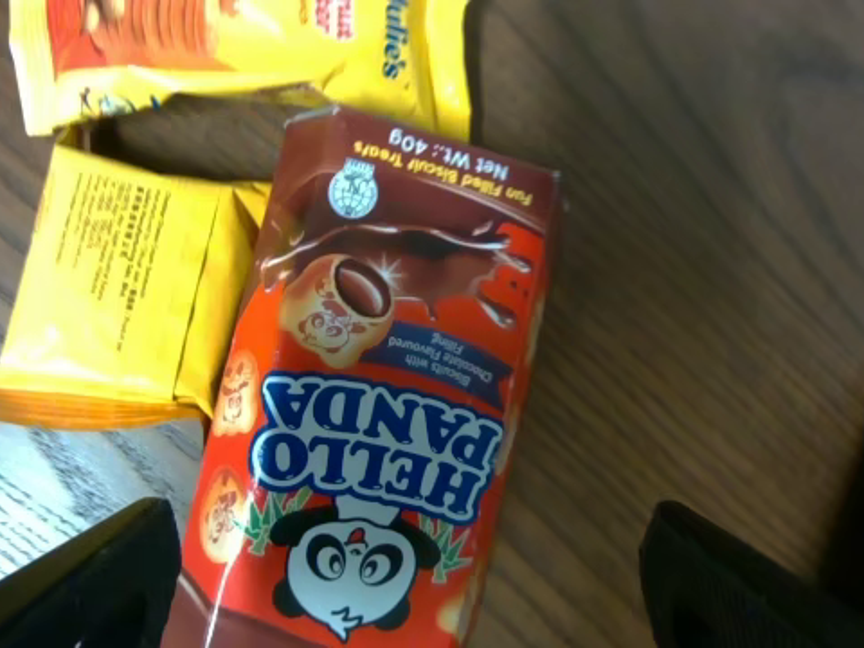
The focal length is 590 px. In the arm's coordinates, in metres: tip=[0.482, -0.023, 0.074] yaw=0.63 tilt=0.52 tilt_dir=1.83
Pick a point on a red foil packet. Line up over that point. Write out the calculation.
Red foil packet: pixel (375, 380)
Going straight down, the gripper lands at: (364, 474)
Offset right in the image ≈ 0.002 m
Offset up in the image ≈ 0.022 m
Image right, in the arm's axes = (cos(yaw), sin(yaw)) = (cos(0.63), sin(0.63)) = (0.808, 0.589)
Image up, in the arm's axes = (-sin(yaw), cos(yaw)) = (-0.589, 0.808)
Move = offset right · image right + offset up · image up = 0.002 · (0.808, 0.589) + 0.022 · (-0.589, 0.808) = (-0.011, 0.019) m
Target = tip + move = (0.482, -0.023) + (-0.011, 0.019) = (0.471, -0.004) m
Length of the move = √((-0.011)² + 0.019²) = 0.022 m
Already lined up (within 0.02 m)? 0.022 ≥ 0.02, so no
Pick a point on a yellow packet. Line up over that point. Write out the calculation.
Yellow packet: pixel (110, 54)
Going straight down, the gripper lands at: (364, 474)
Offset right in the image ≈ -0.062 m
Offset up in the image ≈ 0.101 m
Image right, in the arm's axes = (cos(yaw), sin(yaw)) = (cos(0.63), sin(0.63)) = (0.808, 0.589)
Image up, in the arm's axes = (-sin(yaw), cos(yaw)) = (-0.589, 0.808)
Move = offset right · image right + offset up · image up = -0.062 · (0.808, 0.589) + 0.101 · (-0.589, 0.808) = (-0.110, 0.045) m
Target = tip + move = (0.482, -0.023) + (-0.110, 0.045) = (0.372, 0.022) m
Length of the move = √((-0.110)² + 0.045²) = 0.119 m
Already lined up (within 0.02 m)? 0.119 ≥ 0.02, so no
